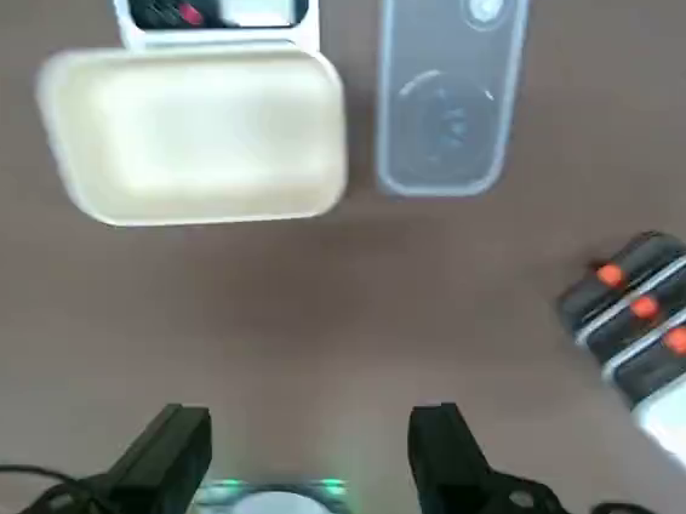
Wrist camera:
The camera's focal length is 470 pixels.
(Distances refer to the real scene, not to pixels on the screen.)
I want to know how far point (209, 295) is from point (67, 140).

208 mm

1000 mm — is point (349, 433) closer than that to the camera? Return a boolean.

true

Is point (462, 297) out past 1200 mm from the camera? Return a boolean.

false

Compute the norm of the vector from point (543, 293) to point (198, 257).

359 mm

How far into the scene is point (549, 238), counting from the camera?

464 mm

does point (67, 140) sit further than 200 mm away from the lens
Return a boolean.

true

